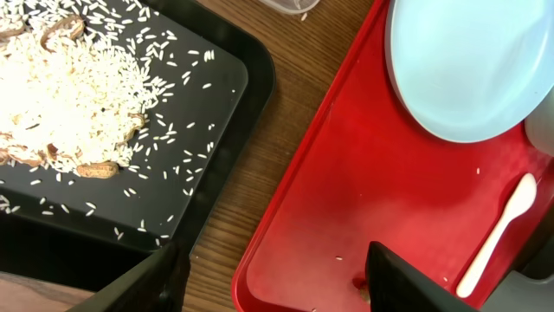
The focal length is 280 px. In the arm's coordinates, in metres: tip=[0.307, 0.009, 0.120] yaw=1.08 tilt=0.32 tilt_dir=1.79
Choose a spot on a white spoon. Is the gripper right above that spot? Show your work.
White spoon: pixel (522, 198)
Where the gripper would land: (239, 169)
Offset right in the image ≈ 0.311 m
Offset up in the image ≈ -0.060 m
Image right, in the arm's axes = (cos(yaw), sin(yaw)) = (cos(1.08), sin(1.08)) = (0.471, 0.882)
Image up, in the arm's axes = (-sin(yaw), cos(yaw)) = (-0.882, 0.471)
Move = offset right × image right + offset up × image up = 0.311 × (0.471, 0.882) + (-0.060) × (-0.882, 0.471) = (0.199, 0.246) m
Goal = tip + move = (0.307, 0.009) + (0.199, 0.246) = (0.506, 0.255) m
Length of the move = √(0.199² + 0.246²) = 0.316 m
Lined up (within 0.02 m)? 0.316 ≥ 0.02, so no
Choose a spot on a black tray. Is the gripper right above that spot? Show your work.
Black tray: pixel (62, 250)
Where the gripper would land: (239, 169)
Offset right in the image ≈ -0.121 m
Offset up in the image ≈ -0.054 m
Image right, in the arm's axes = (cos(yaw), sin(yaw)) = (cos(1.08), sin(1.08)) = (0.471, 0.882)
Image up, in the arm's axes = (-sin(yaw), cos(yaw)) = (-0.882, 0.471)
Move = offset right × image right + offset up × image up = -0.121 × (0.471, 0.882) + (-0.054) × (-0.882, 0.471) = (-0.009, -0.132) m
Goal = tip + move = (0.307, 0.009) + (-0.009, -0.132) = (0.298, -0.123) m
Length of the move = √((-0.009)² + (-0.132)²) = 0.132 m
Lined up (within 0.02 m)? 0.132 ≥ 0.02, so no
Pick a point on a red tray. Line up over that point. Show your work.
Red tray: pixel (383, 185)
Where the gripper would land: (239, 169)
Offset right in the image ≈ 0.136 m
Offset up in the image ≈ -0.032 m
Image right, in the arm's axes = (cos(yaw), sin(yaw)) = (cos(1.08), sin(1.08)) = (0.471, 0.882)
Image up, in the arm's axes = (-sin(yaw), cos(yaw)) = (-0.882, 0.471)
Move = offset right × image right + offset up × image up = 0.136 × (0.471, 0.882) + (-0.032) × (-0.882, 0.471) = (0.092, 0.105) m
Goal = tip + move = (0.307, 0.009) + (0.092, 0.105) = (0.399, 0.114) m
Length of the move = √(0.092² + 0.105²) = 0.140 m
Lined up before moving (within 0.02 m)? 0.140 ≥ 0.02, so no
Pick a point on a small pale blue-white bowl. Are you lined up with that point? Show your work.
Small pale blue-white bowl: pixel (470, 53)
Where the gripper would land: (239, 169)
Offset right in the image ≈ 0.206 m
Offset up in the image ≈ 0.086 m
Image right, in the arm's axes = (cos(yaw), sin(yaw)) = (cos(1.08), sin(1.08)) = (0.471, 0.882)
Image up, in the arm's axes = (-sin(yaw), cos(yaw)) = (-0.882, 0.471)
Move = offset right × image right + offset up × image up = 0.206 × (0.471, 0.882) + 0.086 × (-0.882, 0.471) = (0.021, 0.222) m
Goal = tip + move = (0.307, 0.009) + (0.021, 0.222) = (0.328, 0.231) m
Length of the move = √(0.021² + 0.222²) = 0.223 m
Lined up (within 0.02 m)? 0.223 ≥ 0.02, so no
